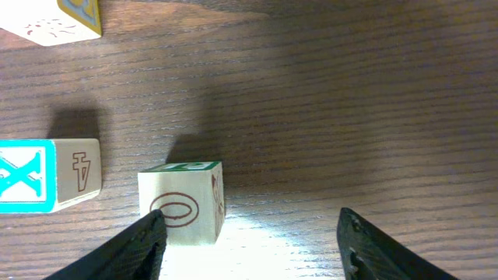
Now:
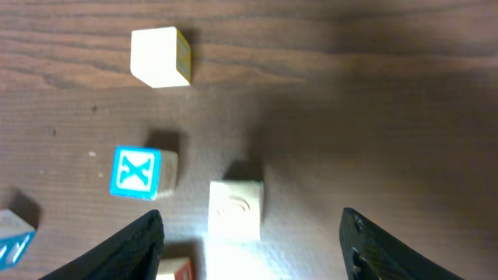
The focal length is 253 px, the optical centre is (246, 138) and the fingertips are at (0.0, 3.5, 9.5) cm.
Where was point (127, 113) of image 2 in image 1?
[15, 88]
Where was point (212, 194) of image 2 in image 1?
[141, 192]
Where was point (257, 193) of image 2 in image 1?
[207, 181]
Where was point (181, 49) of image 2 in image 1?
out of view
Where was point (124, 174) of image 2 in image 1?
[3, 181]
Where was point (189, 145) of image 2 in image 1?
[112, 124]
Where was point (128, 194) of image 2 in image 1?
[14, 209]
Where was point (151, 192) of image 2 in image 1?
[48, 201]
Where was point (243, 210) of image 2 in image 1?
[189, 210]
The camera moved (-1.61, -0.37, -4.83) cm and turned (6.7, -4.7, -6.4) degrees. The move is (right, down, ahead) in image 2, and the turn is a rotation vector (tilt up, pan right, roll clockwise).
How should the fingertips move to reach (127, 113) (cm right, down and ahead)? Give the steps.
In image 1: (15, 88)
Lens distortion: small
Corrected for the turn = (15, 88) rotated by (-6.7, 4.7, 6.4) degrees = (59, 98)
Parallax in x = 59 - 127 = -68 px
Pixels from centre = 59 - 246 = -187 px
Depth = (focal length × move right - pixels from centre × move ahead) / parallax = (253 × (-1.61) - (-187) × (-4.83)) / (-68) = (-407.33 - 903.21) / (-68) = -1310.54 / (-68) = 19.3 cm
Right of the camera ≈ -9.2 cm
Down from the camera ≈ -2.0 cm
From the fingertips = (right, down, depth) - fingertips = (-9.2, -2.0, 19.3) - (0.0, 3.5, 9.5) = (-9.2, -5.5, 9.8) cm
Between the fingers? no
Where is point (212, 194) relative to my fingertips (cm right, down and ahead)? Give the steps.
In image 1: (141, 192)
Lens distortion: small
Corrected for the turn = (141, 192) rotated by (-6.7, 4.7, 6.4) degrees = (155, 211)
Parallax in x = 155 - 212 = -57 px
Pixels from centre = 155 - 246 = -91 px
Depth = (focal length × move right - pixels from centre × move ahead) / parallax = (253 × (-1.61) - (-91) × (-4.83)) / (-57) = (-407.33 - 439.53) / (-57) = -846.86 / (-57) = 14.9 cm
Right of the camera = (x - centre x) × depth / focal length = (212 - 246) × 14.9 / 253 = -2.0 cm
Down from the camera = (y - centre y) × depth / focal length = (194 - 138) × 14.9 / 253 = 3.3 cm
From the fingertips = (right, down, depth) - fingertips = (-2.0, 3.3, 14.9) - (0.0, 3.5, 9.5) = (-2.0, -0.2, 5.4) cm
Between the fingers? no
